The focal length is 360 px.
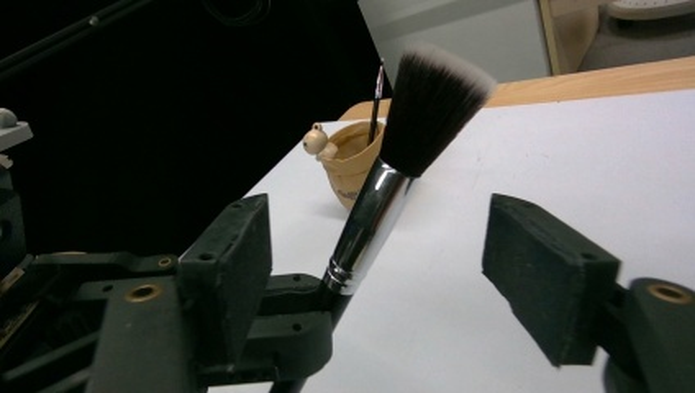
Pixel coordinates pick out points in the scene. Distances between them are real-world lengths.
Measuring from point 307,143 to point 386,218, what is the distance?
0.254 metres

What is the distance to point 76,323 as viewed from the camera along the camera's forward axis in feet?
0.418

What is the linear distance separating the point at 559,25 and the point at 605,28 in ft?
1.783

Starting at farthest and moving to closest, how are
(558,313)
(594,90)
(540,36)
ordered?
(540,36) → (594,90) → (558,313)

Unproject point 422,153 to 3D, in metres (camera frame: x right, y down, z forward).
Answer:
(0.018, -0.010, 0.087)

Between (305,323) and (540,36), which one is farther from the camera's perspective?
(540,36)

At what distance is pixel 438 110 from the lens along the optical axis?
8.0 cm

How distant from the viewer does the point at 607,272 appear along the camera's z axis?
6.5cm

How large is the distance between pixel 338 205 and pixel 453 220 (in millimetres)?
150

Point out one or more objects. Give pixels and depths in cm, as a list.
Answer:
- makeup brush [386,197]: 10.0 cm

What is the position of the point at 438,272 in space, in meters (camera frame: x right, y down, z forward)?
(0.072, 0.061, 0.282)

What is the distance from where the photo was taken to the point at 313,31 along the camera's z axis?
137.1 cm

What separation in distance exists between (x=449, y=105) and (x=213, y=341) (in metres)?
0.069

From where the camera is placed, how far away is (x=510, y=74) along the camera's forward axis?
4.729ft

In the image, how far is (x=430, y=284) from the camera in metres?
0.277

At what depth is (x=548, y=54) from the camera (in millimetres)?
1324

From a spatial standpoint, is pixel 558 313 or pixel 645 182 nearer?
pixel 558 313

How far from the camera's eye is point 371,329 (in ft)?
0.886
